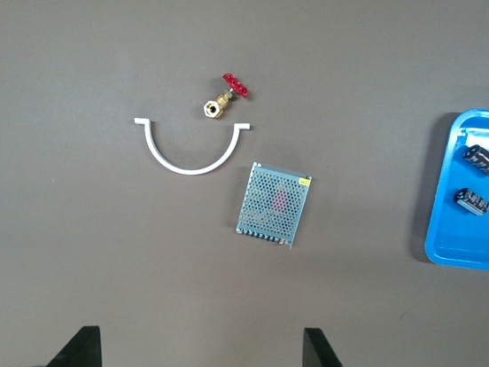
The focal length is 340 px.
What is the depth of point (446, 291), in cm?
63.4
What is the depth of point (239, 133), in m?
0.604
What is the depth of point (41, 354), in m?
0.701
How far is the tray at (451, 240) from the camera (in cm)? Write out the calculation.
Physical size ≈ 26.3 cm
Edge pixels: (464, 112), (464, 267)
Size in the image = 267 − 112 = 155 px
Depth = focal length × physical size / size in the image = 340 × 26.3 / 155 = 57.7 cm
